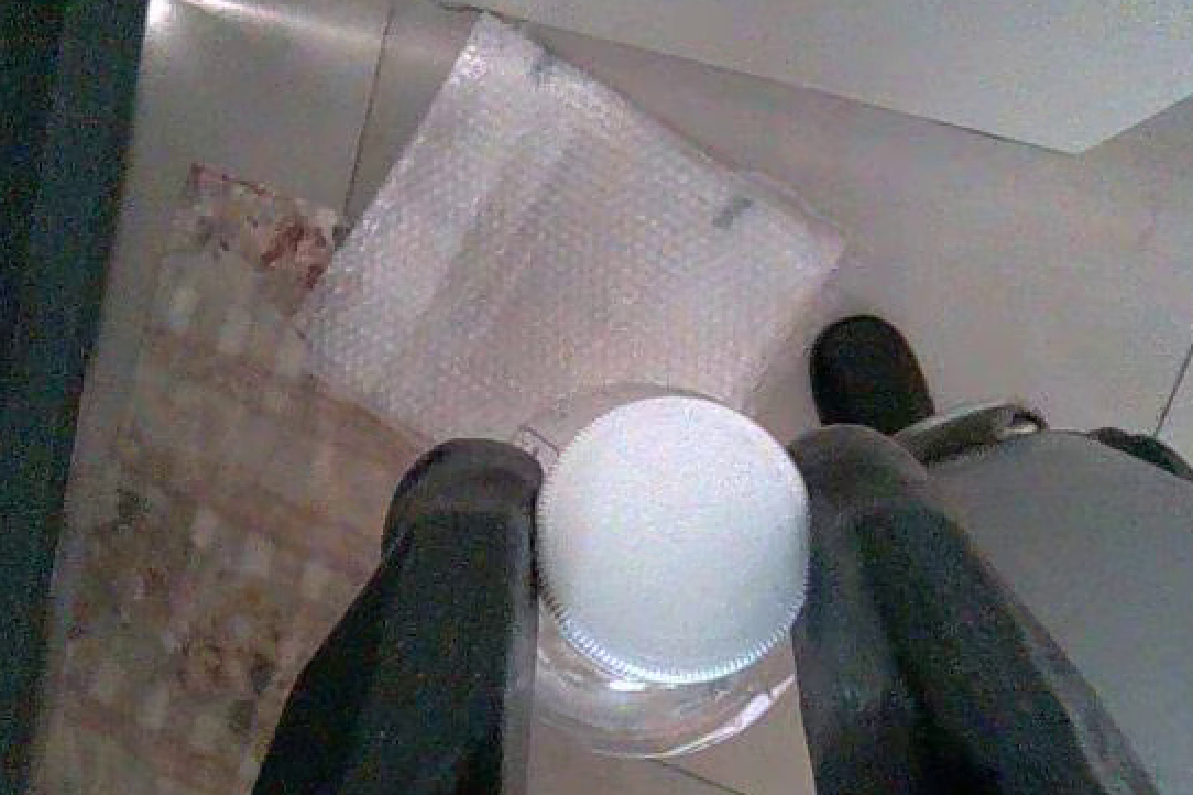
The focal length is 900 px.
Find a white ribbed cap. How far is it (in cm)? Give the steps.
Location: (672, 505)
Edges: (672, 397), (672, 681)
Size in the image = 681 − 397 = 284 px
True size ≈ 2.8 cm
Distance = focal length × true size ÷ size in the image = 900 × 2.8 ÷ 284 = 8.9 cm
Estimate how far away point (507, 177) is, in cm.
63.6
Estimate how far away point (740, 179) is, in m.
0.605
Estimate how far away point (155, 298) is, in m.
0.742
